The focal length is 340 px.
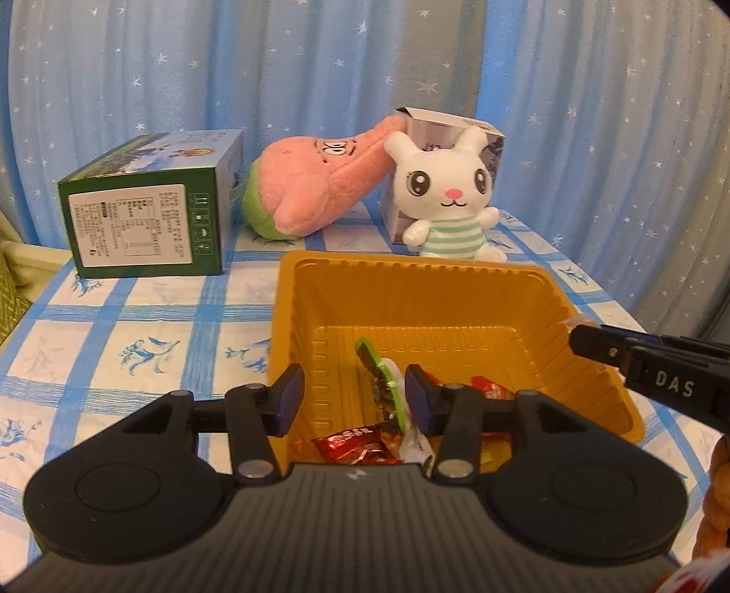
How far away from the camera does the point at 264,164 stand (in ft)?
1.385

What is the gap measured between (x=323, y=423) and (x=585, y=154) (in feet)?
2.521

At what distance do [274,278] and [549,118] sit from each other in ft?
2.126

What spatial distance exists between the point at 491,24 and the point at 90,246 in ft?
2.582

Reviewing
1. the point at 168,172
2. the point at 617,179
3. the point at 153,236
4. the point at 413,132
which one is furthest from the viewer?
the point at 617,179

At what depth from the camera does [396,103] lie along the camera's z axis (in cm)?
55.4

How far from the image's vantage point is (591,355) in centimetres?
16.0

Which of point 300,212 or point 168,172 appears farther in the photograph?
point 300,212

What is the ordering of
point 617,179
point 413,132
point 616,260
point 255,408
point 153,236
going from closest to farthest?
point 255,408, point 153,236, point 413,132, point 617,179, point 616,260

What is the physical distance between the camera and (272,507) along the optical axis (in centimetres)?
4.9

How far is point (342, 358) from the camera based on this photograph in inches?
11.67

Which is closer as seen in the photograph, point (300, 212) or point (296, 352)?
point (296, 352)

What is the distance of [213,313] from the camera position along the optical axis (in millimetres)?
324

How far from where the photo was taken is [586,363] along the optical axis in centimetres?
25.1

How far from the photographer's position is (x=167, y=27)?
1.495ft

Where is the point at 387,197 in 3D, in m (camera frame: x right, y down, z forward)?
(0.049, -0.140, 0.511)

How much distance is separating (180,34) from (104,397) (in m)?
0.669

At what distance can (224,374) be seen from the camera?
0.266 metres

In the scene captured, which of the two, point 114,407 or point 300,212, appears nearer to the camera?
point 114,407

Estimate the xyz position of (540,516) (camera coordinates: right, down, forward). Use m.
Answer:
(0.031, 0.039, 0.042)

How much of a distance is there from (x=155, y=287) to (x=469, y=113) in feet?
2.020

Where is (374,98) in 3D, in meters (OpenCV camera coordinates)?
(0.036, -0.374, 0.597)

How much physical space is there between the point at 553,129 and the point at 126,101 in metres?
0.954
